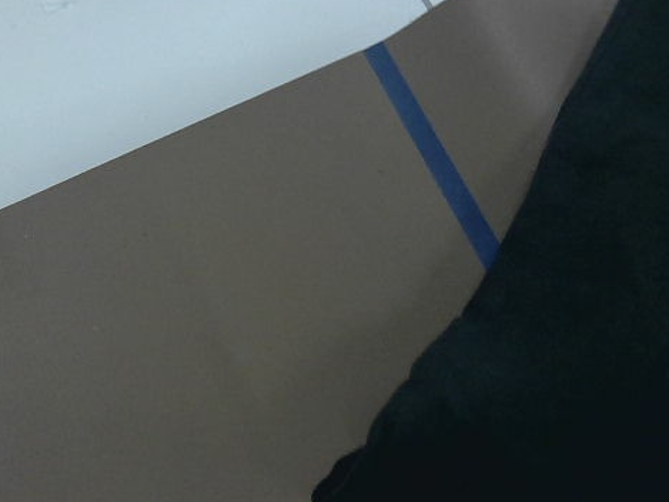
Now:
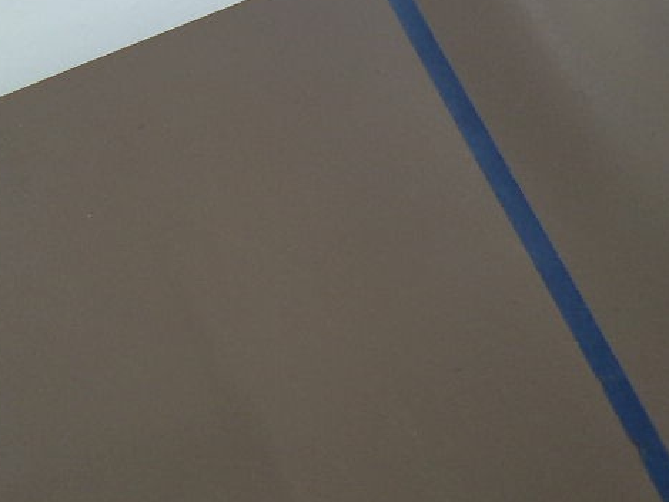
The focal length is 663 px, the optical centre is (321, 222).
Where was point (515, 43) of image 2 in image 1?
[518, 140]
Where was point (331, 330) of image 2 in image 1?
[337, 446]
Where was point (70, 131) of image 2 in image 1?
[76, 240]
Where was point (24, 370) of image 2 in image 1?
[34, 488]
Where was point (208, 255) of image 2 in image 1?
[213, 368]
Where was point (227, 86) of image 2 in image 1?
[229, 190]
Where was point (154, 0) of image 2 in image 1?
[161, 79]
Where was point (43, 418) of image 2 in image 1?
out of view
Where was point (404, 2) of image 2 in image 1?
[404, 99]
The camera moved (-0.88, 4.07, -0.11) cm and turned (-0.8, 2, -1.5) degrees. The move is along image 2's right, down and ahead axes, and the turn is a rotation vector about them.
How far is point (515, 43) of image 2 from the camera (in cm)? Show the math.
Same point in image 1: (518, 140)
Lens distortion: small
Without the rotation = (518, 140) rotated by (0.8, -2, 1.5) degrees = (496, 136)
Disparity in y = 136 - 43 = 93 px
Pixels from centre = 136 - 222 = -86 px
Depth = (focal length * move down - pixels from centre * move ahead) / disparity = (663 * 4.07 - (-86) * (-0.11)) / 93 = (2698.41 - 9.46) / 93 = 2688.95 / 93 = 28.9 cm
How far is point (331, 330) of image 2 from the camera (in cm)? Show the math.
Same point in image 1: (337, 446)
Lens distortion: small
Without the rotation = (337, 446) rotated by (0.8, -2, 1.5) degrees = (308, 436)
Disparity in y = 436 - 330 = 106 px
Pixels from centre = 436 - 222 = 214 px
Depth = (focal length * move down - pixels from centre * move ahead) / disparity = (663 * 4.07 - 214 * (-0.11)) / 106 = (2698.41 - (-23.54)) / 106 = 2721.95 / 106 = 25.7 cm
